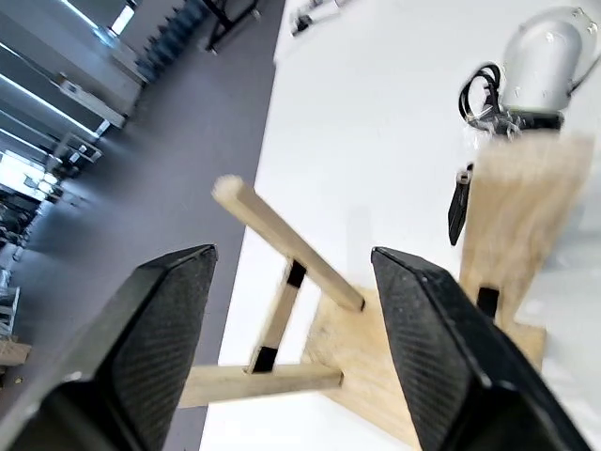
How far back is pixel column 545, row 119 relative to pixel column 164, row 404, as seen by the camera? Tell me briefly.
by 0.163 metres

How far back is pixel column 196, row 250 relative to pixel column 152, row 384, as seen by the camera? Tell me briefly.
by 0.030 metres

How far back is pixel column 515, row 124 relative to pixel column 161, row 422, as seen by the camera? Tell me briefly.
by 0.172 metres

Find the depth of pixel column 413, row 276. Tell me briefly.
Roughly 0.073 metres.

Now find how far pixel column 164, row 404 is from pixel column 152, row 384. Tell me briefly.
roughly 0.010 metres

